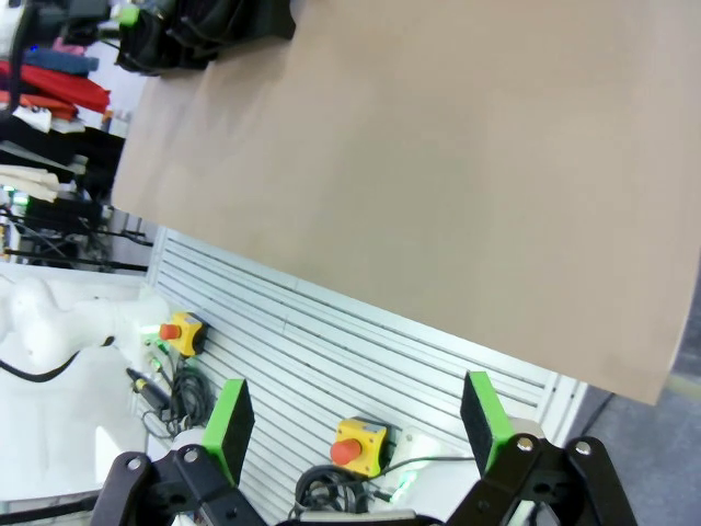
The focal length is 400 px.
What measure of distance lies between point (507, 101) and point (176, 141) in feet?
2.185

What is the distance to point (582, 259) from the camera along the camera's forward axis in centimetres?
38.1

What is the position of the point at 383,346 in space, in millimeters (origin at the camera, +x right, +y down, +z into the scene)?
(55, 124, 643)

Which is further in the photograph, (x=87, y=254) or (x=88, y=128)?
(x=87, y=254)

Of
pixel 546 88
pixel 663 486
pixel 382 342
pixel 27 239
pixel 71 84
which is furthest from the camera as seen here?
pixel 27 239

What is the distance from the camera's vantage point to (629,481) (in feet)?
3.136

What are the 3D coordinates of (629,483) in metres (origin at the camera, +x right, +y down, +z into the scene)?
(0.934, 0.713, 0.955)

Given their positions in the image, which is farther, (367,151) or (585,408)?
(585,408)

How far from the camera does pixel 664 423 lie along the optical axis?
93.2 cm

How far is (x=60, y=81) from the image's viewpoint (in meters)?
1.366

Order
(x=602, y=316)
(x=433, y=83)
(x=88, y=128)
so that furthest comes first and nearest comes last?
(x=88, y=128)
(x=433, y=83)
(x=602, y=316)

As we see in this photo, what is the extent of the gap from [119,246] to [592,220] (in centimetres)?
299.9

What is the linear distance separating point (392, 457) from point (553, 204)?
0.462 m

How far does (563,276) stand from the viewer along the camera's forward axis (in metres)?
0.390

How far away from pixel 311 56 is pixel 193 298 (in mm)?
612

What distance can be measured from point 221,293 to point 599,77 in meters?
0.810

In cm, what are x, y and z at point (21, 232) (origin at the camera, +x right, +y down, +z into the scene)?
(-275.9, -31.9, 250.3)

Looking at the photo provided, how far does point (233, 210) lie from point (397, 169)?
30.2cm

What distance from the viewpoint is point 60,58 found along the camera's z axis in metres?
1.318

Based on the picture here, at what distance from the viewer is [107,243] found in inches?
108.34

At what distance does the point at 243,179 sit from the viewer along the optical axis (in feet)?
2.127

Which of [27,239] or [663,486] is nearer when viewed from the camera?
[663,486]

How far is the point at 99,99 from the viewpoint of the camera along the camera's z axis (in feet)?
5.182
